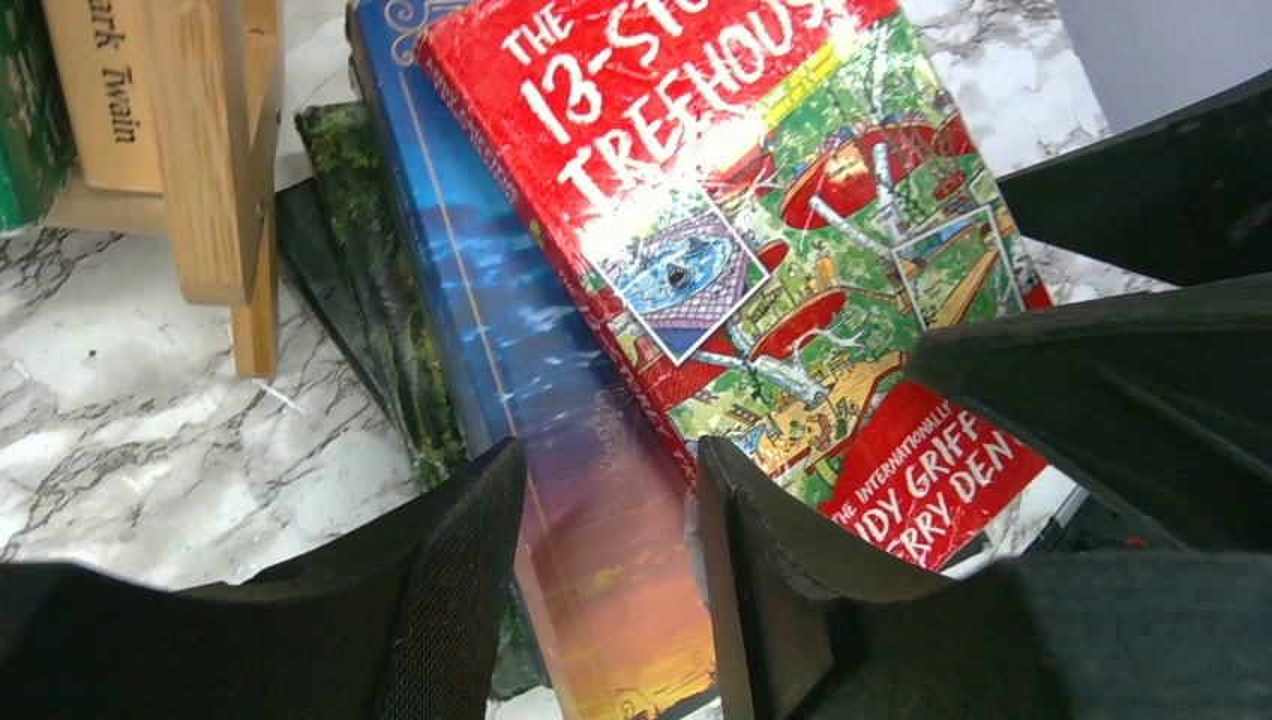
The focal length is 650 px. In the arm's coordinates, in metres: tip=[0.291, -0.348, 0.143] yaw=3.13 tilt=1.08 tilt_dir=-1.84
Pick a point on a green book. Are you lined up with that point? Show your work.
Green book: pixel (38, 146)
Where the gripper would land if lowered vertically: (569, 451)
Offset right in the picture ≈ -0.112 m
Offset up in the picture ≈ 0.057 m
Picture right, in the arm's axes = (cos(yaw), sin(yaw)) = (cos(3.13), sin(3.13)) = (-1.000, 0.012)
Picture up, in the arm's axes = (-sin(yaw), cos(yaw)) = (-0.012, -1.000)
Move = offset right · picture right + offset up · picture up = -0.112 · (-1.000, 0.012) + 0.057 · (-0.012, -1.000) = (0.111, -0.058) m
Target = tip + move = (0.291, -0.348) + (0.111, -0.058) = (0.402, -0.406) m
Length of the move = √(0.111² + (-0.058)²) = 0.125 m
Lined up (within 0.02 m)? 0.125 ≥ 0.02, so no
